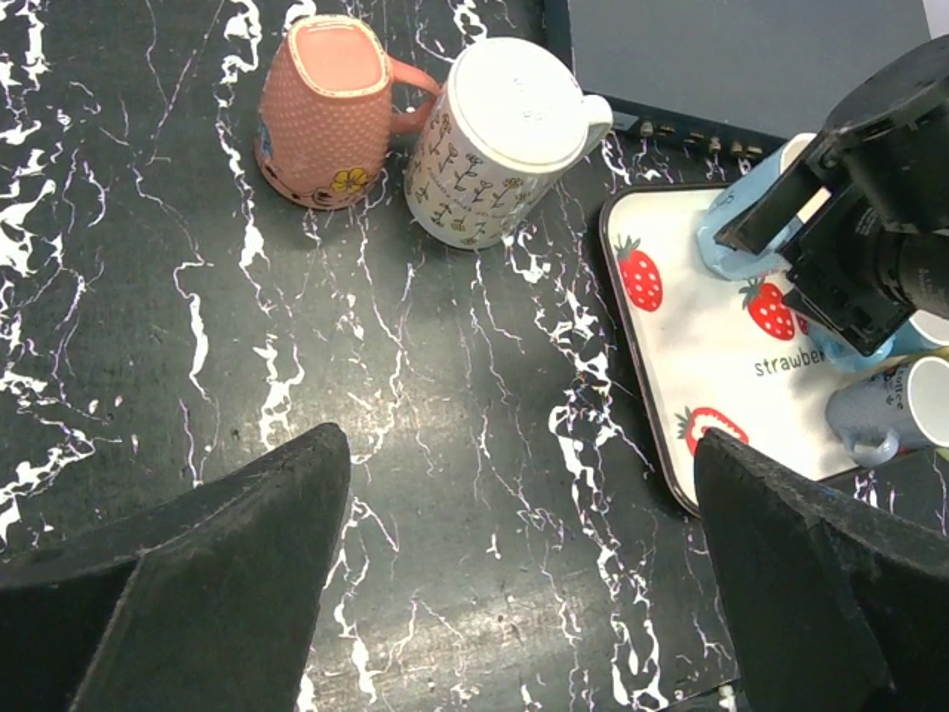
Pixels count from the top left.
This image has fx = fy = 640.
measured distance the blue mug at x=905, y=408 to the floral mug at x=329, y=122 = 0.44 meters
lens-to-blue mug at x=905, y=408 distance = 0.47 meters
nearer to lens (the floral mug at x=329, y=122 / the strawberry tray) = The floral mug
